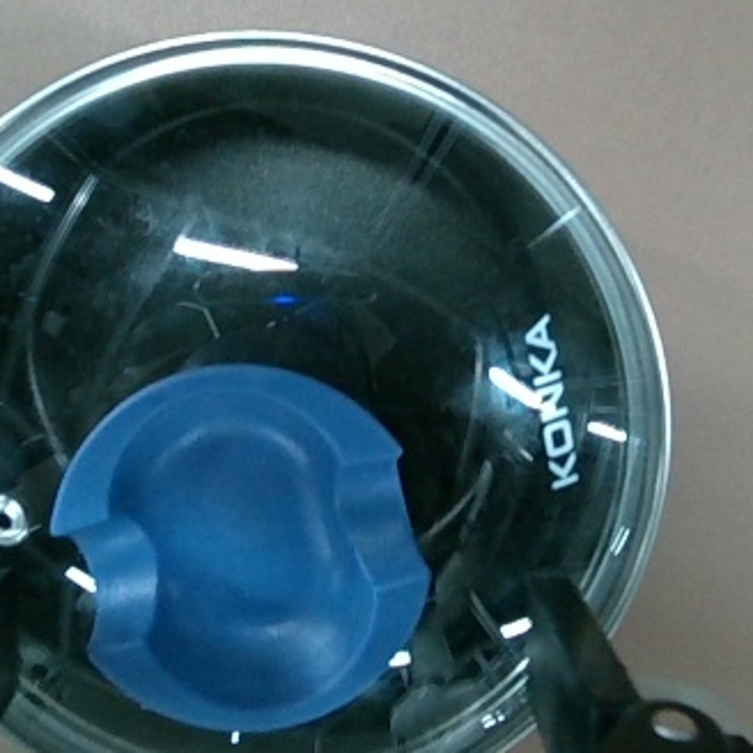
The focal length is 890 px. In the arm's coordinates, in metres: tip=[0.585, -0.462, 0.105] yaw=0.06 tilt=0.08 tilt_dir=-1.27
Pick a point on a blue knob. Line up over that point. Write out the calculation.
Blue knob: pixel (244, 559)
Spot straight below the gripper: (275, 594)
Offset right in the picture ≈ -0.004 m
Offset up in the picture ≈ 0.014 m
Picture right, in the arm's axes = (cos(yaw), sin(yaw)) = (cos(0.06), sin(0.06)) = (0.998, 0.060)
Picture up, in the arm's axes = (-sin(yaw), cos(yaw)) = (-0.060, 0.998)
Move = offset right × picture right + offset up × picture up = -0.004 × (0.998, 0.060) + 0.014 × (-0.060, 0.998) = (-0.005, 0.014) m
Goal = tip + move = (0.585, -0.462) + (-0.005, 0.014) = (0.580, -0.448) m
Length of the move = √((-0.005)² + 0.014²) = 0.015 m
Lined up already (within 0.02 m)? 0.015 < 0.02, so yes
